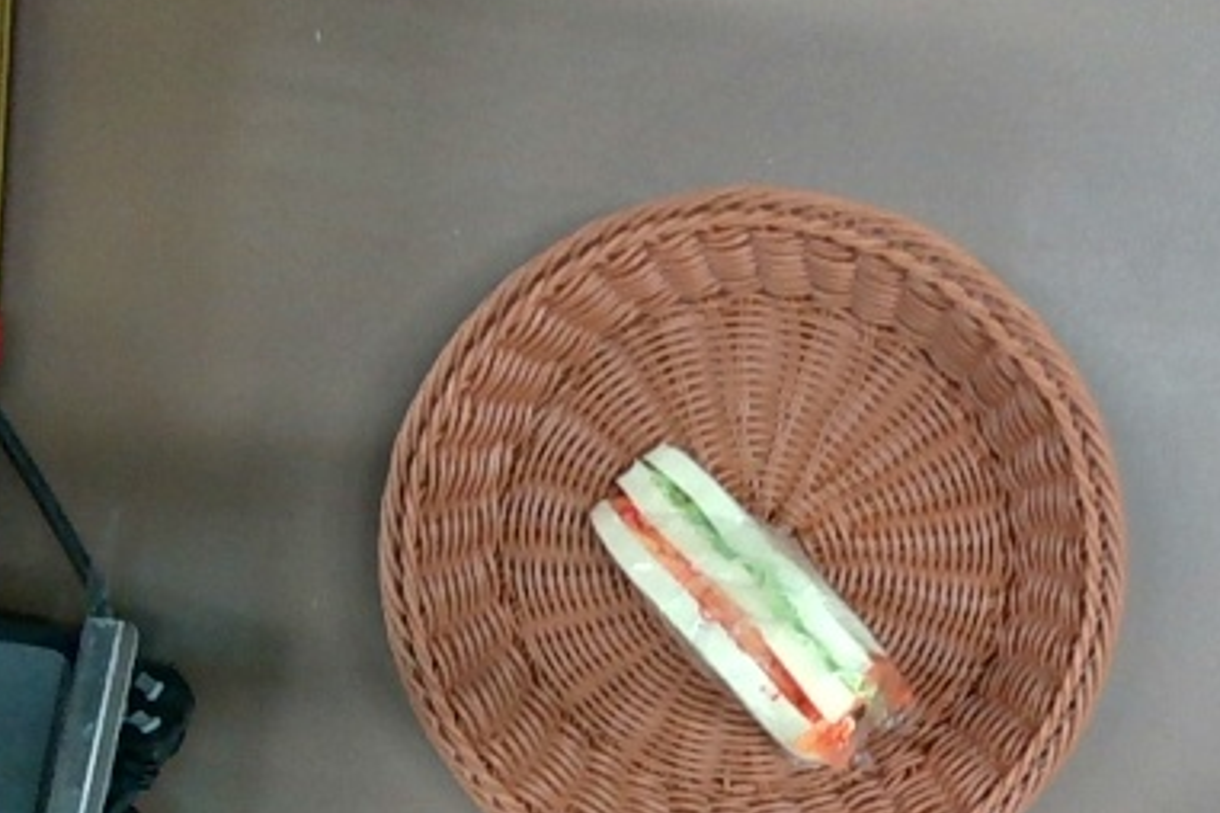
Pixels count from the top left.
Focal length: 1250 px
Question: Which item is narrower across in real life, the woven basket @ (869, 388) or the sandwich?
Answer: The sandwich.

Question: Within the camera frame, is the woven basket @ (869, 388) situated up or down from the sandwich?
Answer: Up.

Question: Identify the direction, left or right, in which the woven basket @ (869, 388) must move to be horizontally centred in the picture.
Answer: Left.

